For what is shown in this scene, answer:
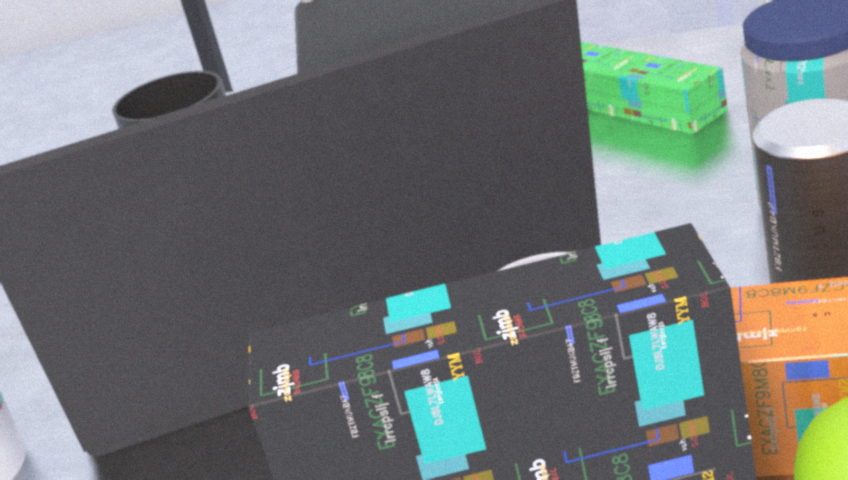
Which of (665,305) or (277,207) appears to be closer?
(665,305)

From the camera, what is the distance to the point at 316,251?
813 mm

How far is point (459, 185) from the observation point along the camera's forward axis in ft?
2.675

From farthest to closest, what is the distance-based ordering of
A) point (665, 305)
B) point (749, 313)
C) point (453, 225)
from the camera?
point (453, 225) > point (749, 313) > point (665, 305)

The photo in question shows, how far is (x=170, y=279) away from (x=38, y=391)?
0.676 ft

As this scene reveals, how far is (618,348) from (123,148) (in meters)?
0.291

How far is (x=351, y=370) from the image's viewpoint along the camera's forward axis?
59.5 cm

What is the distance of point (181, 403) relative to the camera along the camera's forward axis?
2.802 feet

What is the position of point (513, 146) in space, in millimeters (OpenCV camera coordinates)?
(52, -54, 810)

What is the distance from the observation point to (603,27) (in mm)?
3371

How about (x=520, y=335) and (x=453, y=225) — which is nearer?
(x=520, y=335)

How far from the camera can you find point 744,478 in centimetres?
63.6

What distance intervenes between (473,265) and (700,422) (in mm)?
264

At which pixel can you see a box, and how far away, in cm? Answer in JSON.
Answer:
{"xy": [652, 88], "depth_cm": 106.4}

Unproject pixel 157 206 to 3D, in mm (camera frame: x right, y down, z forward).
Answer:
(-145, -18, 761)

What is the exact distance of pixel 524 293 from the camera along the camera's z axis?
2.026ft

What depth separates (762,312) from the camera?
28.05 inches

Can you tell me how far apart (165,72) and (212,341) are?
9.973 ft
